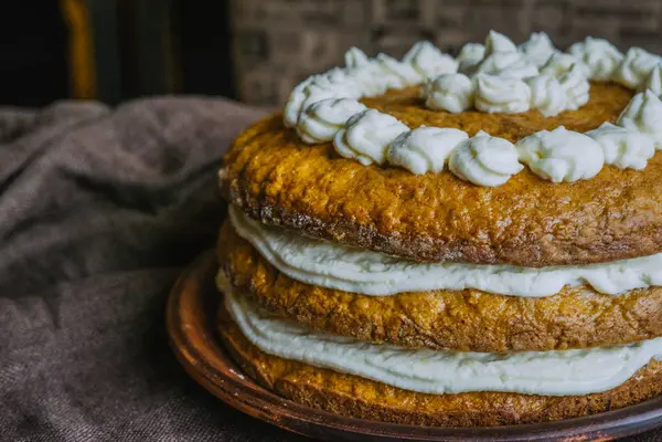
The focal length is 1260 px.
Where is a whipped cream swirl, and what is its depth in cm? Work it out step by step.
Pixel: (561, 155)
Endpoints: (515, 146), (604, 160)
Size in pixels = sqrt((604 - 515)^2 + (160 - 146)^2) = 90 px
Actual size ≈ 3.4 cm
Depth = focal length * actual size / size in pixels = 1260 * 3.4 / 90 = 47.6 cm
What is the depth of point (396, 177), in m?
0.49
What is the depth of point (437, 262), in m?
0.49
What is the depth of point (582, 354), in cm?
49.3
